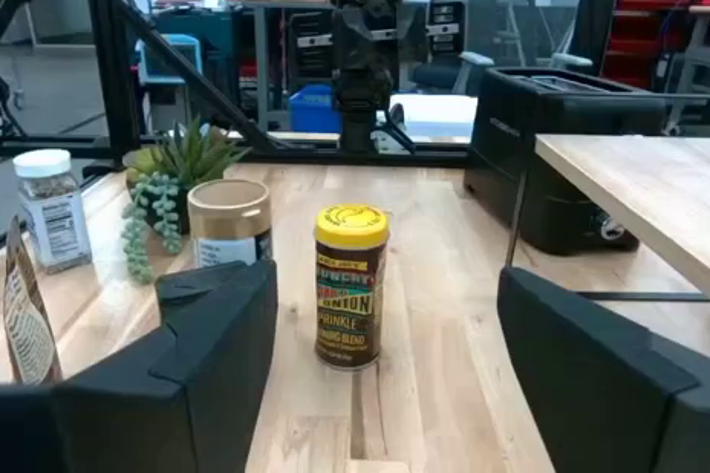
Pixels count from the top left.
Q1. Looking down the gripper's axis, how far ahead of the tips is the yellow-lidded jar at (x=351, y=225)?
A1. Approx. 0.194 meters.

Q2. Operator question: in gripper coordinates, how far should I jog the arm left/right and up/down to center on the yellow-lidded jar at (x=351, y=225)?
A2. 0.007 meters to the left; 0.069 meters down.

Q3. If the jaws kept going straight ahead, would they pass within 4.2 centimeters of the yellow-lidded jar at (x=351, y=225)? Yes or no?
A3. No.

